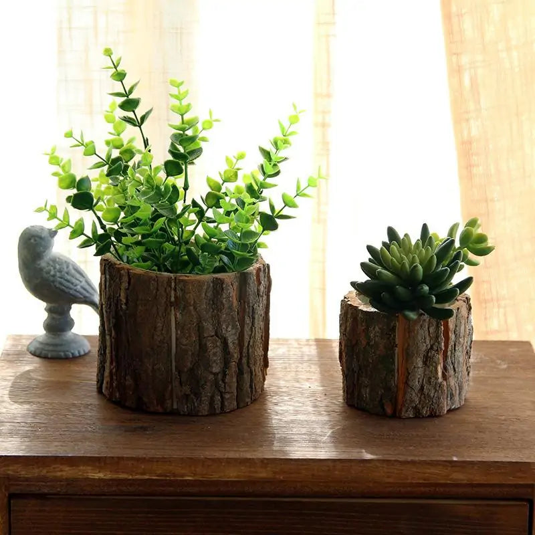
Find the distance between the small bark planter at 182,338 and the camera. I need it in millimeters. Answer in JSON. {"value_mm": 952}
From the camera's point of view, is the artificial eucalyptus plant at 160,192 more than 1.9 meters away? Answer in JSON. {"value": false}
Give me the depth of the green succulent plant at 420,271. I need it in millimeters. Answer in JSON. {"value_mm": 949}
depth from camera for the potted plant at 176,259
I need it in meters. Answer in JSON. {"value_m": 0.969}
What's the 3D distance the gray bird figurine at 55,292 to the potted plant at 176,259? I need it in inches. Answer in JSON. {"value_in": 5.4}
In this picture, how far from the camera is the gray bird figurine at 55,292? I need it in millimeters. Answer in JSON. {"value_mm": 1060}
